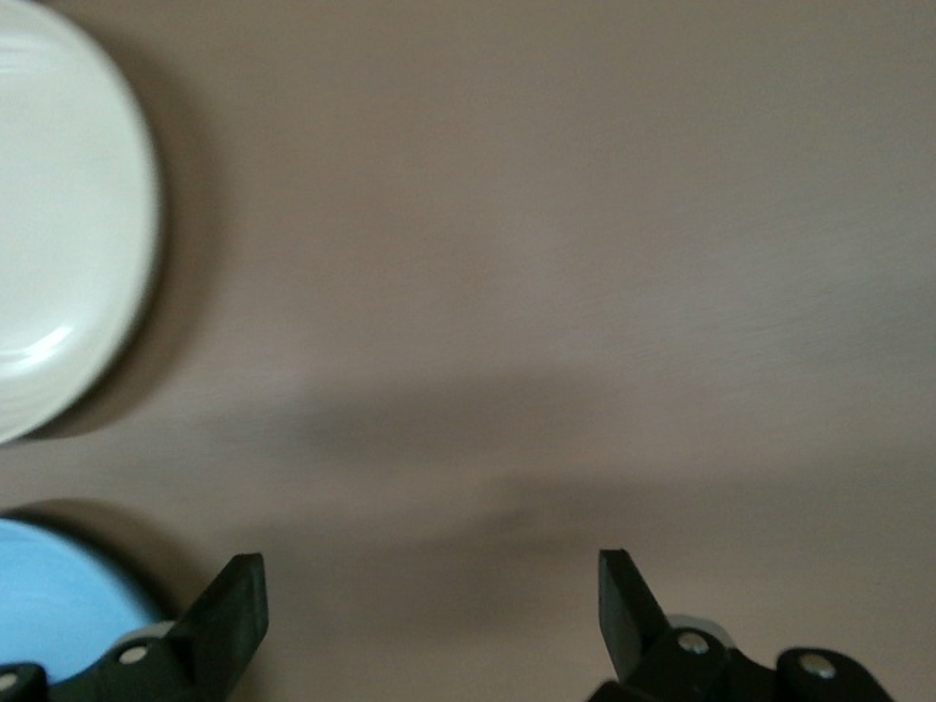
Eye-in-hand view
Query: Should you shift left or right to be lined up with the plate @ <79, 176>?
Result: left
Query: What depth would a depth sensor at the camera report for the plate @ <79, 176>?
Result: about 24.7 centimeters
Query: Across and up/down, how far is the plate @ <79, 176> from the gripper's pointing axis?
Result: left by 16.1 centimeters and up by 12.7 centimeters
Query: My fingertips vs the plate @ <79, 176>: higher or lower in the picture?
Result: lower
